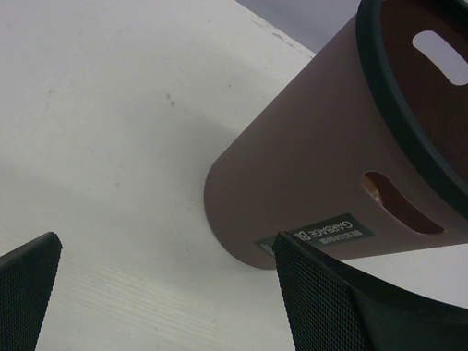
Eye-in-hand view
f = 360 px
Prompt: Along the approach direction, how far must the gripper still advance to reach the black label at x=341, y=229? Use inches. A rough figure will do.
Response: 3 inches

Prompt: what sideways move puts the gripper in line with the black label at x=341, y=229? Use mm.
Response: right by 125 millimetres

